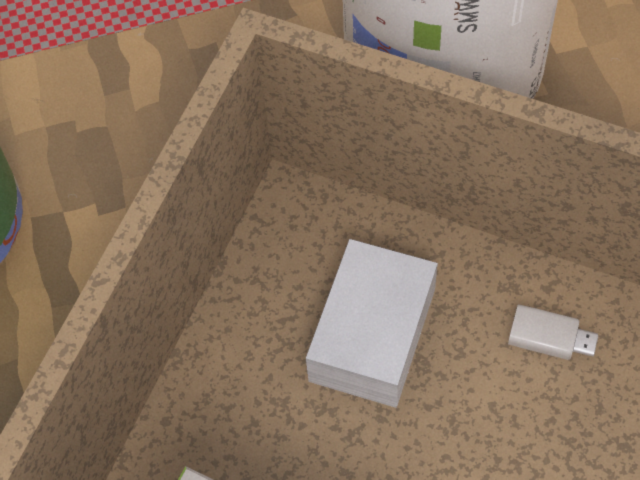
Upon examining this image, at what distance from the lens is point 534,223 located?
420mm

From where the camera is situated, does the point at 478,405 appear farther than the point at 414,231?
No

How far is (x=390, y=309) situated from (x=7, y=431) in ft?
0.425

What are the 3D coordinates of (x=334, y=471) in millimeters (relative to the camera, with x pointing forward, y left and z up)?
(399, -5, -73)

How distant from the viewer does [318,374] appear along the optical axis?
405 millimetres

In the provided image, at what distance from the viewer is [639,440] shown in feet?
1.312

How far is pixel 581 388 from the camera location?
1.342 feet

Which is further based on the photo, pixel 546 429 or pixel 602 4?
pixel 602 4

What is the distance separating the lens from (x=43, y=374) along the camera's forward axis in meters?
0.340

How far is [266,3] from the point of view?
495 millimetres

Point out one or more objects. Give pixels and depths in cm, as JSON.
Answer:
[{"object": "plug", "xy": [550, 333], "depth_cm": 41.1}]

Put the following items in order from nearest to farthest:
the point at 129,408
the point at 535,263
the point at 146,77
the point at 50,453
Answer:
the point at 50,453, the point at 129,408, the point at 535,263, the point at 146,77

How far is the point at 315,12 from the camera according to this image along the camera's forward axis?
492 mm

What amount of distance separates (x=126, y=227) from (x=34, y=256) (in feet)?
0.312

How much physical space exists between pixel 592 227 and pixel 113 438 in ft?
0.543

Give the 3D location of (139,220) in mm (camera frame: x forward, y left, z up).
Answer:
(362, 51, 6)

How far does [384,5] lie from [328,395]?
0.126m

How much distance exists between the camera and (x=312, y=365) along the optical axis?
400 mm
